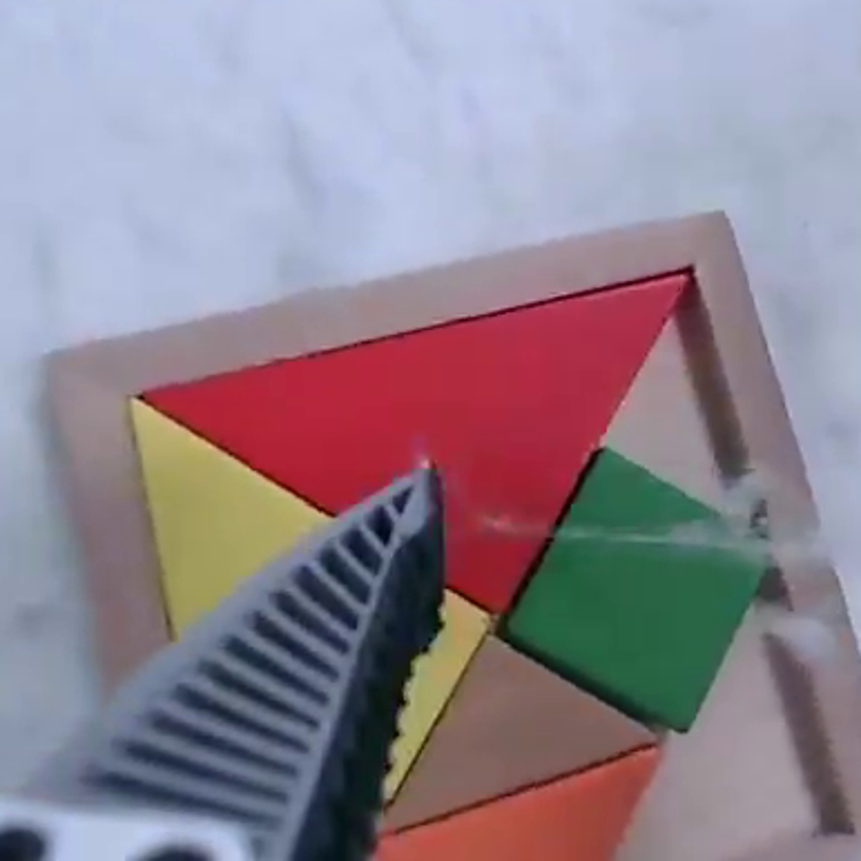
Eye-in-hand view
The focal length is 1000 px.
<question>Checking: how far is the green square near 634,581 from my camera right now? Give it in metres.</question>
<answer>Estimated at 0.161 m.</answer>
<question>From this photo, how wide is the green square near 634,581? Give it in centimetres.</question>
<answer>That'd be about 3.3 cm.</answer>
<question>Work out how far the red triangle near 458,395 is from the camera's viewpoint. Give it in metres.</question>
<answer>About 0.163 m.</answer>
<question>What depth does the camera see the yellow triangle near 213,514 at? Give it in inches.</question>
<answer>It's about 6.0 in away.</answer>
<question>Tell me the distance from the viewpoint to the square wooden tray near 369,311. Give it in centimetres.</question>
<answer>I'd say 16.4 cm.</answer>
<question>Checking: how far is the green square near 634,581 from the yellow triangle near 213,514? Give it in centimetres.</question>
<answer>Roughly 6.7 cm.</answer>
